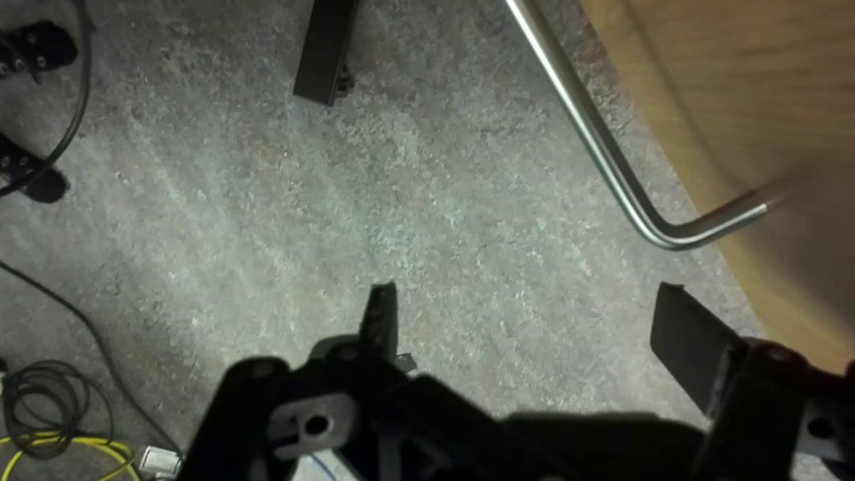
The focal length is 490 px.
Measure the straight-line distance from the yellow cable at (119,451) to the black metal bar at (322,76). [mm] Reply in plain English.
Close to 1060 millimeters.
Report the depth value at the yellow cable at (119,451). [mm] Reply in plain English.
Roughly 1210 millimeters from the viewpoint.
